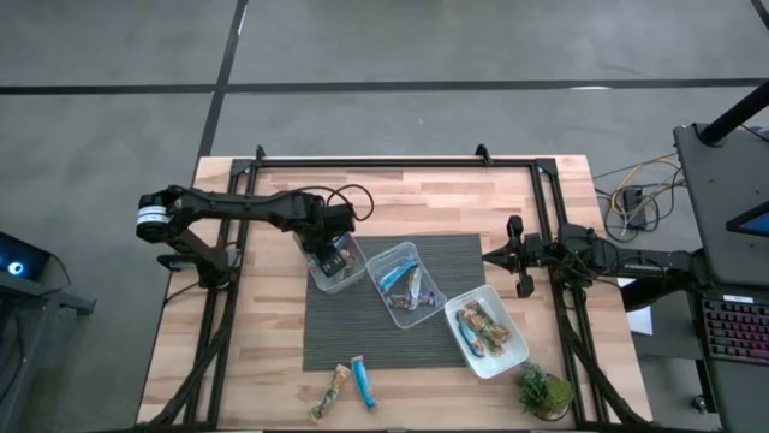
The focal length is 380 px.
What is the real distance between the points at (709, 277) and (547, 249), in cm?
37.0
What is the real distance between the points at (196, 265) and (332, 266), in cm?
31.0
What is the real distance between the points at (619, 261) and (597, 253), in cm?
4.8
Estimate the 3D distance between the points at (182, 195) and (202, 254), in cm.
21.0
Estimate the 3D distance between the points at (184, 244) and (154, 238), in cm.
9.2
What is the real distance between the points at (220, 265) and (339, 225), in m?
0.32
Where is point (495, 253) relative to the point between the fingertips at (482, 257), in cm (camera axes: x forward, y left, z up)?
-0.9, -2.8, 1.2
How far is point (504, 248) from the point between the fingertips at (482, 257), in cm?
5.4
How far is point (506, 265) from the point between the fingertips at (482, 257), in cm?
5.8
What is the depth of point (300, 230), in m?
0.77
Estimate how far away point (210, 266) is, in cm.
88.4
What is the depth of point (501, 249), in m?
0.89
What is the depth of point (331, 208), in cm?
79.7
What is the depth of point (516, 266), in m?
0.85
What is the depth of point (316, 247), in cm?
87.7
